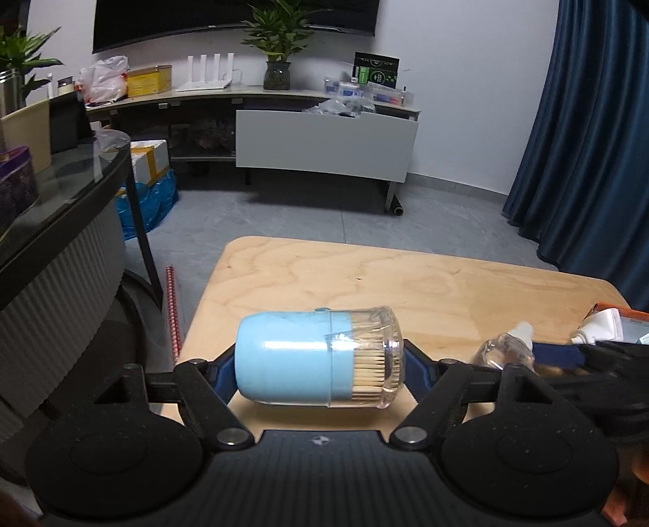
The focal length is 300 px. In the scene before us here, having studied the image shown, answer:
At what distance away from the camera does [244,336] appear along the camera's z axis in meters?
0.11

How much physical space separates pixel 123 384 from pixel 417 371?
97 millimetres

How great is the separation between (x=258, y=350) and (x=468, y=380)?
7.1 centimetres

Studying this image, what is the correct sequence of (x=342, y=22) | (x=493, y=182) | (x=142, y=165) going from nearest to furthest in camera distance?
(x=142, y=165), (x=342, y=22), (x=493, y=182)

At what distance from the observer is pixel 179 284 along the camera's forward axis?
0.73 meters

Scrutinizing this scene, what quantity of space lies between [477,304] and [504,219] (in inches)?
54.58

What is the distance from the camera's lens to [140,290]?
673 millimetres

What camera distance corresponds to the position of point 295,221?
1022 millimetres

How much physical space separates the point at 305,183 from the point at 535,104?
128.4 centimetres

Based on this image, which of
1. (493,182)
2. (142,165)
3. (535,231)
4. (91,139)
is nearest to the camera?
(91,139)

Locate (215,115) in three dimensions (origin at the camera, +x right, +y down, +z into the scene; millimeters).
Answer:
(-403, -612, 954)

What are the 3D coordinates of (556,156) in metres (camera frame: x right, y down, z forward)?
(1.013, -0.540, 0.949)

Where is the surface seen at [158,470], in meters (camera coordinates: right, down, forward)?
(-0.032, 0.037, 0.044)

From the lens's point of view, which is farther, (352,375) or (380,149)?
(380,149)

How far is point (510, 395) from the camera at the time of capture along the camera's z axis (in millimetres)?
69

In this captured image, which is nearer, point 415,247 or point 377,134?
point 377,134

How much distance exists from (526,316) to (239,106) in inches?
39.88

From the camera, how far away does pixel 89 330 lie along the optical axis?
30.7cm

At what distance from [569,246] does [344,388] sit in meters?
1.33

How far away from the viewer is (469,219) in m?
1.26

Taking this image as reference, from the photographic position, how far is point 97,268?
328mm

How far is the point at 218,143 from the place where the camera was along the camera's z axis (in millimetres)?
1030

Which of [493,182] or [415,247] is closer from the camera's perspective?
[415,247]
